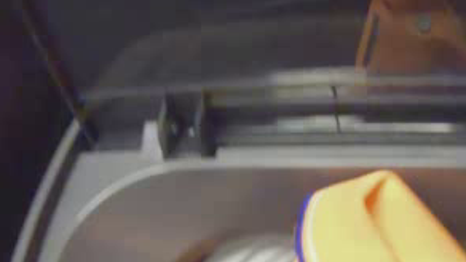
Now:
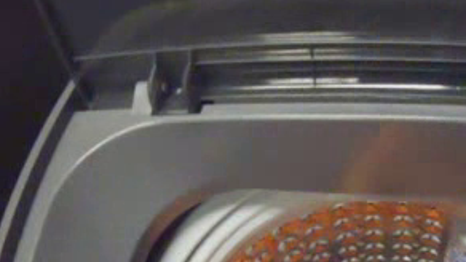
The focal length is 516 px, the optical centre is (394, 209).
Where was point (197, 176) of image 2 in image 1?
[212, 223]
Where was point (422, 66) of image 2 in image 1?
[451, 106]
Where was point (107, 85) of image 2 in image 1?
[114, 124]
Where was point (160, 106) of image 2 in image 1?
[171, 149]
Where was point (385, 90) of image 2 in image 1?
[413, 132]
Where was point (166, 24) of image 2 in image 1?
[174, 56]
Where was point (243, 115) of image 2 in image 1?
[261, 161]
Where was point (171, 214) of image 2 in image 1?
out of view
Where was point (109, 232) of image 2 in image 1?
out of view
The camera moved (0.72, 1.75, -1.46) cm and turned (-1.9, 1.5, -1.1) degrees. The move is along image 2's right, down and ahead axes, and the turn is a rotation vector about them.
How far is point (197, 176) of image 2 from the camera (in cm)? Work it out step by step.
Same point in image 1: (212, 223)
Lens distortion: too large to triangulate
Estimated depth ≈ 27.3 cm
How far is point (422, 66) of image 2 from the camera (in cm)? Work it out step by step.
Same point in image 1: (451, 106)
Lens distortion: too large to triangulate
Estimated depth ≈ 24.5 cm
